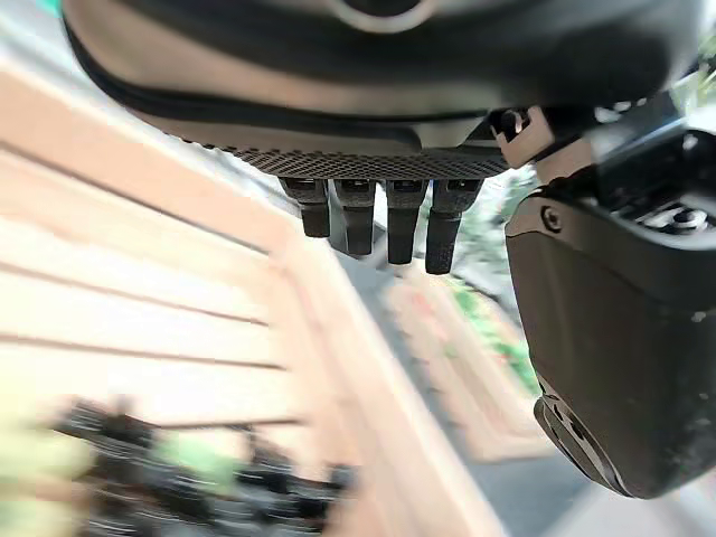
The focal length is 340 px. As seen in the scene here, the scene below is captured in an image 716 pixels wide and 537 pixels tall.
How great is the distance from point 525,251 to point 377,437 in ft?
0.91

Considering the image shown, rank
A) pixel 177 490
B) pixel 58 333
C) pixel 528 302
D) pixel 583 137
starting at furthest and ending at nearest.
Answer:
pixel 58 333 > pixel 177 490 > pixel 528 302 > pixel 583 137

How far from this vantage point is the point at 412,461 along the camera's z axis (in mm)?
282

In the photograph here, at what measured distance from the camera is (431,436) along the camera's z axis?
0.28m

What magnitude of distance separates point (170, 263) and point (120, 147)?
138 millimetres

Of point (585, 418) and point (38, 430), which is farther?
point (38, 430)

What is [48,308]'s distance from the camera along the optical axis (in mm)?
284

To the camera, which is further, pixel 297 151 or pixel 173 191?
pixel 173 191

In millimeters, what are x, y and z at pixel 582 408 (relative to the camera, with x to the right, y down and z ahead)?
(47, 28, 76)

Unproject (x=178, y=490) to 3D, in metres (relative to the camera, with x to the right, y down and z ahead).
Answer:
(-0.114, 0.122, 0.200)

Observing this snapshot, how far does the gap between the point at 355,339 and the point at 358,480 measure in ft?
0.41

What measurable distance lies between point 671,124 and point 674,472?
0.206ft

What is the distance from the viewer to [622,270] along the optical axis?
0.05 m

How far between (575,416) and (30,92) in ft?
1.30

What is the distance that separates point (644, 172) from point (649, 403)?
1.57 inches

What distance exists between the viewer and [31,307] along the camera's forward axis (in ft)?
0.90

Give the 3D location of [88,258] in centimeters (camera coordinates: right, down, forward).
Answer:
(-28.8, -2.4, 34.4)

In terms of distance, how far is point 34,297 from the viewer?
0.925ft

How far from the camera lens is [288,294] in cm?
42.4

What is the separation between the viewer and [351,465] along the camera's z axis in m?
0.31

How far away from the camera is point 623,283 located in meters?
0.05

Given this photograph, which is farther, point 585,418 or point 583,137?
point 585,418

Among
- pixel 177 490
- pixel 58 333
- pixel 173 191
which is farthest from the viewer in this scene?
pixel 173 191
